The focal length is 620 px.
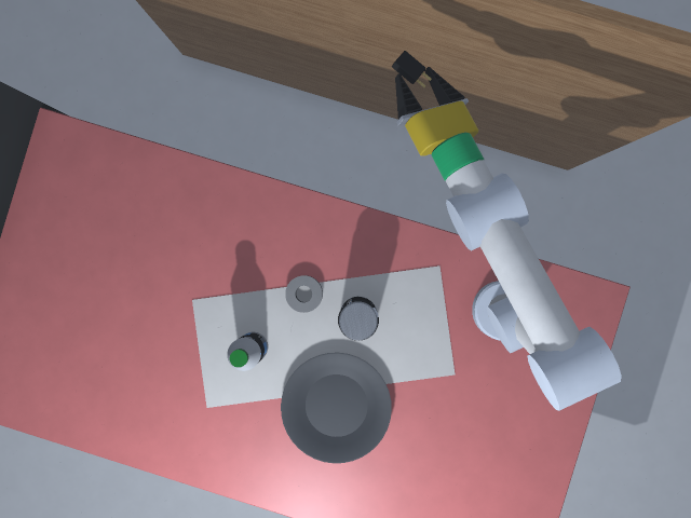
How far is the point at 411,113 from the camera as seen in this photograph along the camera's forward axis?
3.015ft

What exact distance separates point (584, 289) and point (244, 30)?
959 mm

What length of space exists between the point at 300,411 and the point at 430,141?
1.876 ft

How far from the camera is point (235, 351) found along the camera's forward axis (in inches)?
40.82

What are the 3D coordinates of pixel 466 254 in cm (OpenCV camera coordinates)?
(23.1, -0.9, 117.3)

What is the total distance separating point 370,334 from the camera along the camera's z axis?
1.05 m

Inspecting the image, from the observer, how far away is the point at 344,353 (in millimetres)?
1153

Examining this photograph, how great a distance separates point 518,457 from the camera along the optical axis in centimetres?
116.9

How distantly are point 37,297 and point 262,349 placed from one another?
0.46 m

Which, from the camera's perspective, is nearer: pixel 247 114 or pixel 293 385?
pixel 293 385

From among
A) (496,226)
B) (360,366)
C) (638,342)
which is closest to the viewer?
(496,226)

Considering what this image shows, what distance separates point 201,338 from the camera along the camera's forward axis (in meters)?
1.18

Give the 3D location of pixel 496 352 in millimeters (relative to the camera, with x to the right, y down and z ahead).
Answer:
(285, 177, 1171)

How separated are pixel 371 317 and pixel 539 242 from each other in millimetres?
970

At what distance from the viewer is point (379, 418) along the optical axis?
45.63 inches

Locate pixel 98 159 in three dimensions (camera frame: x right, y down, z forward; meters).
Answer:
(-0.476, -0.193, 1.191)

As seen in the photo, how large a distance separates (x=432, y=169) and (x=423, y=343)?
2.665ft

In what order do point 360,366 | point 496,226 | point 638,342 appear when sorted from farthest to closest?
point 638,342 → point 360,366 → point 496,226

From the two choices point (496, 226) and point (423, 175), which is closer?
point (496, 226)

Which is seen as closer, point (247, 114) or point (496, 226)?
point (496, 226)

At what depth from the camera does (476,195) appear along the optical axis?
2.909 feet

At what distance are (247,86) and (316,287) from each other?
0.94 meters

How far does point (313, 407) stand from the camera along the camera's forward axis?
3.847 feet
